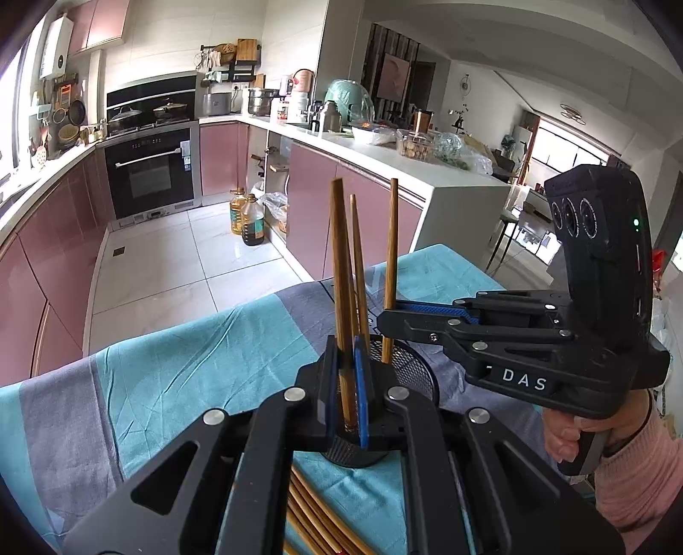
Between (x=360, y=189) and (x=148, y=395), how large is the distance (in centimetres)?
78.7

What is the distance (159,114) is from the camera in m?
1.366

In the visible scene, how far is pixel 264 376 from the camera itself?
0.244m

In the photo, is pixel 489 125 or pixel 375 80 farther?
pixel 489 125

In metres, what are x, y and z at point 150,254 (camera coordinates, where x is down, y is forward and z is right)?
(-0.148, 1.411, -1.299)

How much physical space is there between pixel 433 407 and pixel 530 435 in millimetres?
279

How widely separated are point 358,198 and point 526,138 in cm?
628.6

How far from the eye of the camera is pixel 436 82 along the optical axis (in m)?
3.086

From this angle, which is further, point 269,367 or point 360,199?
point 360,199

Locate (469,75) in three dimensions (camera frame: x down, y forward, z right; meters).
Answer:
(-3.459, 3.152, 2.163)

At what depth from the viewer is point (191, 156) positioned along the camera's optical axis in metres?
1.645

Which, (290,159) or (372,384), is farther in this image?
(290,159)

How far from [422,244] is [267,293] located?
0.915 metres

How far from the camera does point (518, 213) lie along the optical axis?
361.5 cm

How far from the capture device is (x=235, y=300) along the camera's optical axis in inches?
49.90

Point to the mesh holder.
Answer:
(410, 372)

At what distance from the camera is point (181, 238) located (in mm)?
1598

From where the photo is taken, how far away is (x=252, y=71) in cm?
182.0
